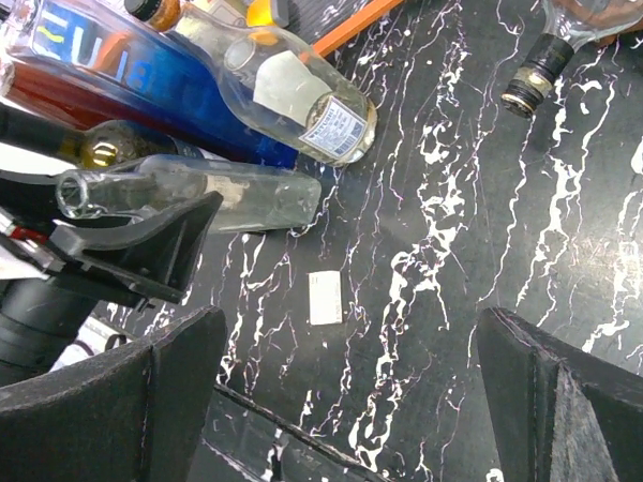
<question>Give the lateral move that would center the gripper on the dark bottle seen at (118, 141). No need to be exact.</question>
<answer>20 cm to the left</answer>
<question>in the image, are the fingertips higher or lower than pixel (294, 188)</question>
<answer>lower</answer>
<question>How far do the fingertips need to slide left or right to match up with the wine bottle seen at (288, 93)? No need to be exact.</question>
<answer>6 cm to the left</answer>
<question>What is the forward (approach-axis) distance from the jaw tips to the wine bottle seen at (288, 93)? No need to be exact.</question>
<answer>28 cm</answer>
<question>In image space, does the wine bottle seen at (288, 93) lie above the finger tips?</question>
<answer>yes</answer>
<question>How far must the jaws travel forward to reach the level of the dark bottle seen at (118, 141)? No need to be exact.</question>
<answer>24 cm</answer>
